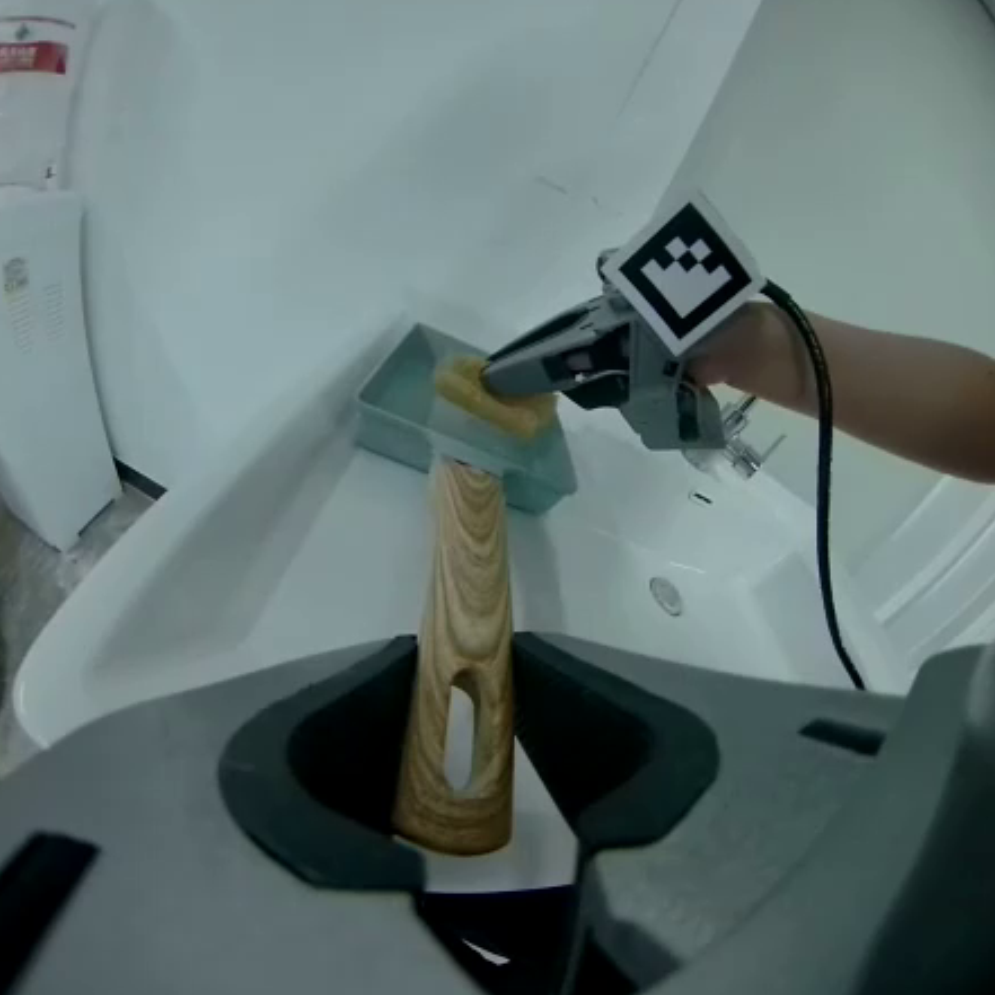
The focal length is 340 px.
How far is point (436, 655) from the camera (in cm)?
9.6
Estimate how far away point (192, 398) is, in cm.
61.1
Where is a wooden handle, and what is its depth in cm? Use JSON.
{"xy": [465, 632], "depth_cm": 10.1}
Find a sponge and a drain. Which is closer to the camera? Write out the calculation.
Sponge: at (526, 420), depth: about 26.6 cm
Drain: at (662, 587), depth: about 45.8 cm
Depths: 26.6 < 45.8
Closer: sponge
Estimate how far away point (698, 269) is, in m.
0.14
